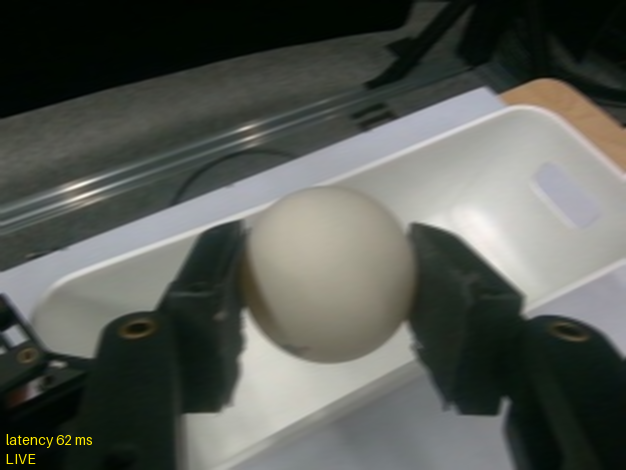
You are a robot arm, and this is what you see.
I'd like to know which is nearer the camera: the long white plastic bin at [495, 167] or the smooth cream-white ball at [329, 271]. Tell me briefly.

It looks like the smooth cream-white ball is nearer.

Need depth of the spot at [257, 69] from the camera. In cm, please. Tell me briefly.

Approximately 142 cm.

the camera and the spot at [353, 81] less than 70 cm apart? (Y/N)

N

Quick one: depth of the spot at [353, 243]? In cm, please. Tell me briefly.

Around 9 cm.

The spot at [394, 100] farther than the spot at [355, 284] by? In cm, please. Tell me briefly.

Around 125 cm, I think.

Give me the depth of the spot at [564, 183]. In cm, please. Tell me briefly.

34 cm or so.

